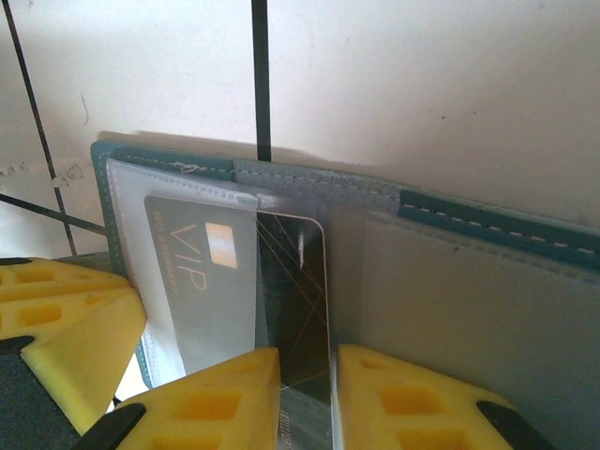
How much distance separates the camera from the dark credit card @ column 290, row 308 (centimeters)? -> 8.8 centimeters
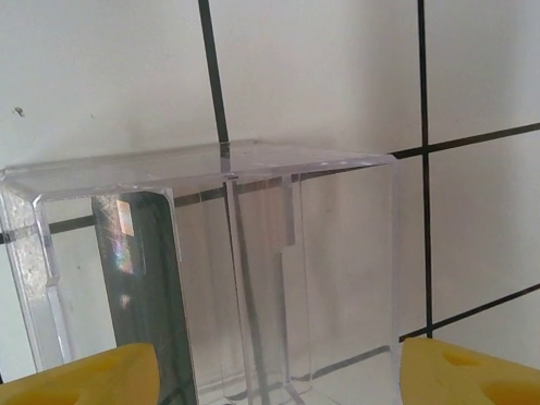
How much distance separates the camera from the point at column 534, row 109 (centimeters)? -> 23.3 centimeters
